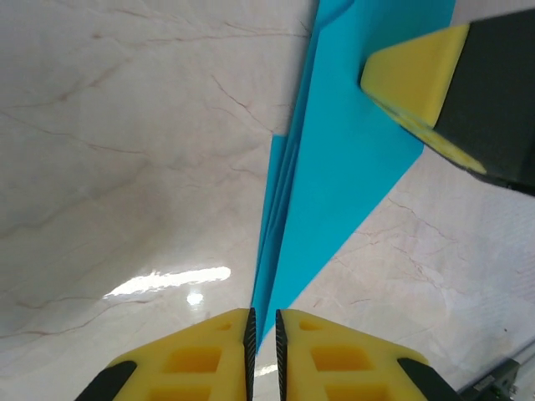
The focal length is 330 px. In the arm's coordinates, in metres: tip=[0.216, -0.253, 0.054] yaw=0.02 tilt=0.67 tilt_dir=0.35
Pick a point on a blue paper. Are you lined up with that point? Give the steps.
Blue paper: at (346, 154)
Spot straight below the gripper: (203, 275)
Error right in the picture ≈ 0.072 m
Error up in the picture ≈ 0.041 m
Picture right, in the arm's axes = (cos(yaw), sin(yaw)) = (cos(0.02), sin(0.02)) = (1.000, 0.020)
Picture up, in the arm's axes = (-sin(yaw), cos(yaw)) = (-0.020, 1.000)
Move = error right · picture right + error up · picture up = 0.072 · (1.000, 0.020) + 0.041 · (-0.020, 1.000) = (0.071, 0.042) m
Target = tip + move = (0.216, -0.253) + (0.071, 0.042) = (0.287, -0.211) m
Distance to move = √(0.071² + 0.042²) = 0.082 m
Lined up (within 0.02 m)? 0.082 ≥ 0.02, so no
